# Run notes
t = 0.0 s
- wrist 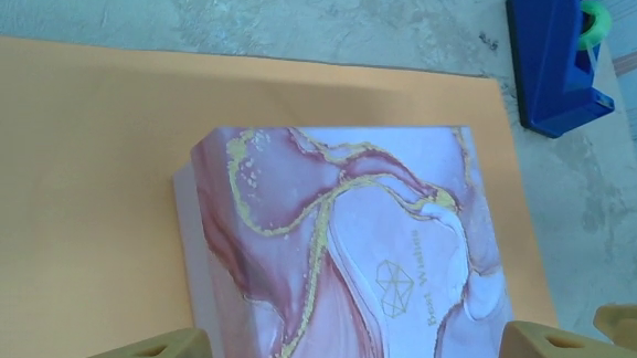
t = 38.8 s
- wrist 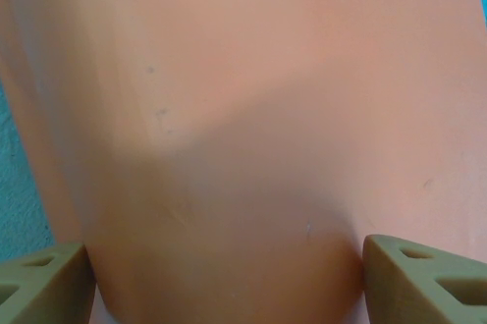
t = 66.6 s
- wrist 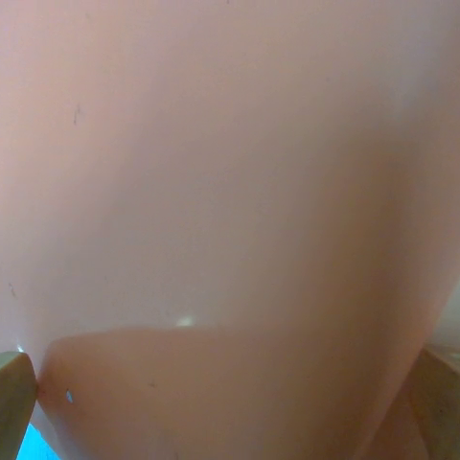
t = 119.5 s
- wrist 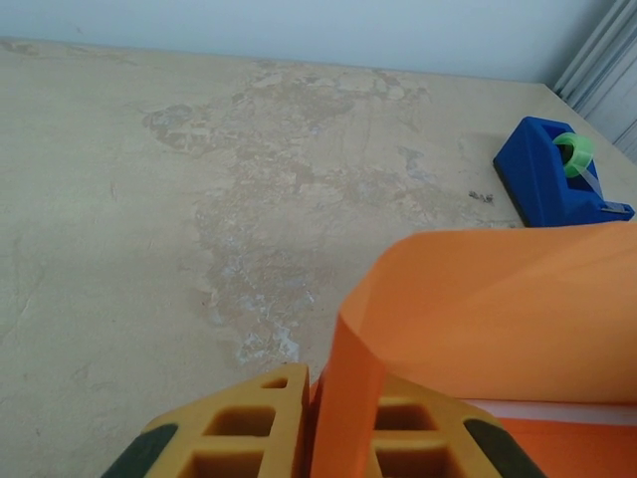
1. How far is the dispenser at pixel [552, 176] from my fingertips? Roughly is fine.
382 millimeters in a straight line.
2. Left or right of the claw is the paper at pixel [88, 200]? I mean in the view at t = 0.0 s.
Hmm, left.
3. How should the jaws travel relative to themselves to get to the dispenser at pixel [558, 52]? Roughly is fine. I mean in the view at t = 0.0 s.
I'd say 193 millimeters to the right, 9 millimeters up and 347 millimeters forward.
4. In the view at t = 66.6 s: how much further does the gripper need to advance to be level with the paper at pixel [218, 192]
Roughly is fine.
Approximately 10 millimeters.
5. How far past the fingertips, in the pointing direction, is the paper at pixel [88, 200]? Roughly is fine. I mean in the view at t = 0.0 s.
The paper at pixel [88, 200]: 93 millimeters.
